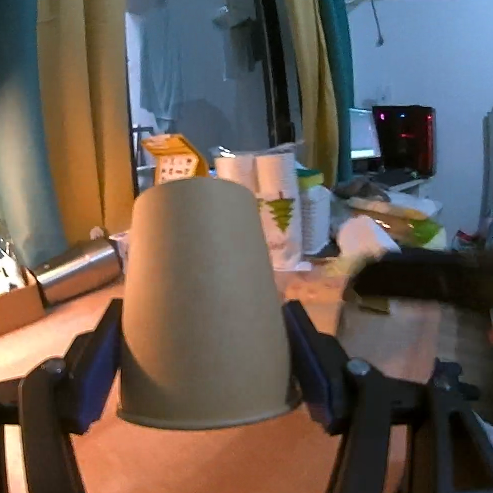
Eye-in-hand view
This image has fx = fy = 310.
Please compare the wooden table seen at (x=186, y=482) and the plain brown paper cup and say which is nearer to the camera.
The plain brown paper cup.

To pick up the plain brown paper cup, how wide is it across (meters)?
0.052 m.

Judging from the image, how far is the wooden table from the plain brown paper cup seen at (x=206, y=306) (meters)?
0.206 m.

